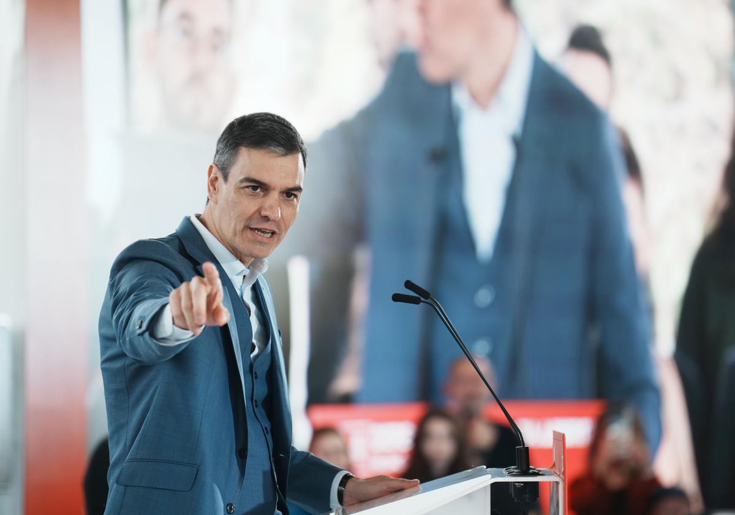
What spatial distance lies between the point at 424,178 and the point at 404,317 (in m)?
0.76

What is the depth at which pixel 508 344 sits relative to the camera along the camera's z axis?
828 centimetres

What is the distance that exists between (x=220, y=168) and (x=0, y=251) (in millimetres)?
4152

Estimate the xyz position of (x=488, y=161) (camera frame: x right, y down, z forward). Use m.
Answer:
(0.65, -0.51, 8.38)

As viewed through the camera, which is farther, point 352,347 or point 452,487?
point 352,347

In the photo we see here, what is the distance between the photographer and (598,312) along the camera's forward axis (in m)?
8.61

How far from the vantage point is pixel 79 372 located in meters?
7.05

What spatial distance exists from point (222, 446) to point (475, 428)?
535 cm

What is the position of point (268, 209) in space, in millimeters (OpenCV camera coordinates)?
(-189, -91, 2992)

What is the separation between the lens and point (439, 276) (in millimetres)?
8172

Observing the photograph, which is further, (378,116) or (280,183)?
(378,116)

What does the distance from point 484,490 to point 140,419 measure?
28.3 inches

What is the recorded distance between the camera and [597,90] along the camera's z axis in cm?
880

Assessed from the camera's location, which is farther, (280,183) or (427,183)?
(427,183)

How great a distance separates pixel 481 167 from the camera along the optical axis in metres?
8.35

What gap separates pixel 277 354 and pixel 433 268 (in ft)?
16.3

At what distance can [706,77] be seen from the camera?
925cm

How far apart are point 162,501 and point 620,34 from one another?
6.81 meters

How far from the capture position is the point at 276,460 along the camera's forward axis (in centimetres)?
312

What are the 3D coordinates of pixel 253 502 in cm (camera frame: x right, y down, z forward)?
(-21, 46, 294)

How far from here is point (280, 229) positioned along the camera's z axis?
10.1 feet
